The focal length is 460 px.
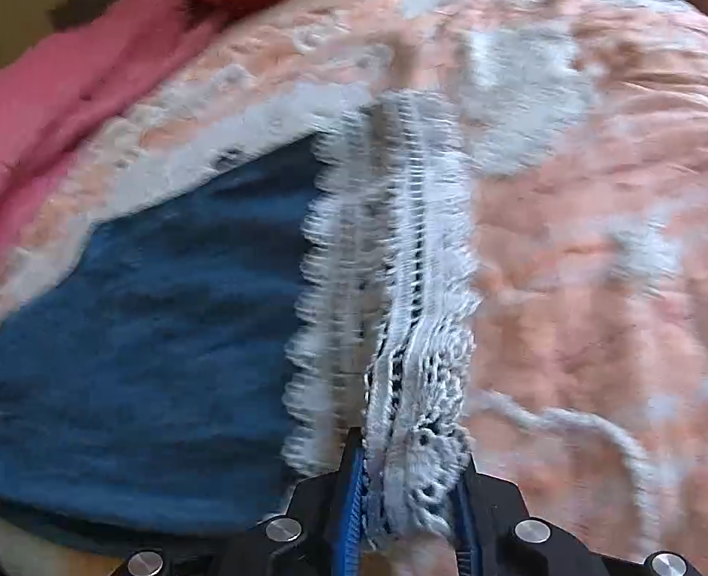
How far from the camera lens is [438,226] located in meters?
0.16

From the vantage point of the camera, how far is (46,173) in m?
0.72

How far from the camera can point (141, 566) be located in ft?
0.20

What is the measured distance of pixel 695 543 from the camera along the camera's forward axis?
3.26 inches

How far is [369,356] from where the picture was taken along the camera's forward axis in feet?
0.47

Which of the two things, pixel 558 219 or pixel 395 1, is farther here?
pixel 395 1

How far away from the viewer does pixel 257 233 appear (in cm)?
22.8

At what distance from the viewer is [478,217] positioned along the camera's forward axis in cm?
18.4

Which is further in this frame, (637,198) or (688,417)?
(637,198)

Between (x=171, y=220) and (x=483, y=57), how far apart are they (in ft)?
0.74

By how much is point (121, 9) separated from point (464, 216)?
1133 millimetres

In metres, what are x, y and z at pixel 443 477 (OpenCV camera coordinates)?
(0.020, 0.044, 0.098)

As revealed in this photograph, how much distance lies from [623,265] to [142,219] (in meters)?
0.30

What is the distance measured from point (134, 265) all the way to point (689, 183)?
308mm

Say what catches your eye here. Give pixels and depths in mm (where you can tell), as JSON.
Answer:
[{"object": "white lace hem", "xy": [403, 304]}, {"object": "blue denim", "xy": [144, 348], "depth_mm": 220}]

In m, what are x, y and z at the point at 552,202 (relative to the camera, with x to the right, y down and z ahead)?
(0.079, -0.036, 0.170)

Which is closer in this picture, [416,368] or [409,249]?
[416,368]

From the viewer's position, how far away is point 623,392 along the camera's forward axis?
117 mm
